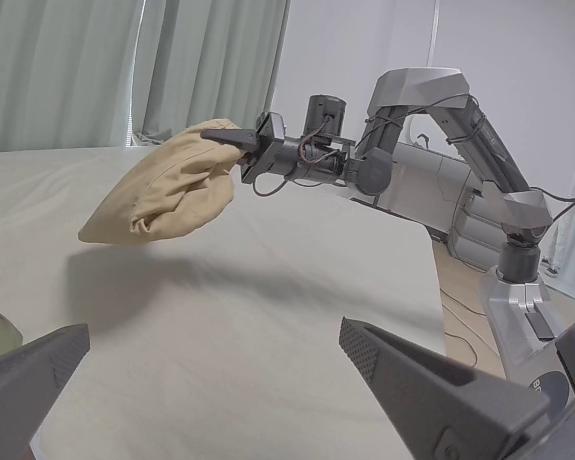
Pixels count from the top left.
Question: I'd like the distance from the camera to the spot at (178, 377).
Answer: approximately 278 millimetres

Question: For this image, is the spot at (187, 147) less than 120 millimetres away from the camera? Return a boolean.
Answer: false

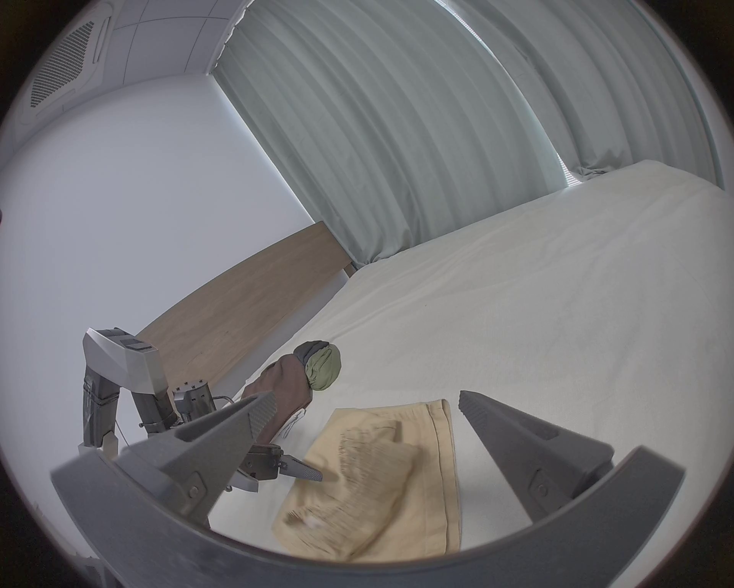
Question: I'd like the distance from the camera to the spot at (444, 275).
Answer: approximately 618 millimetres

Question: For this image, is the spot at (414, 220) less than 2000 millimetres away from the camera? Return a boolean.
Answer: true

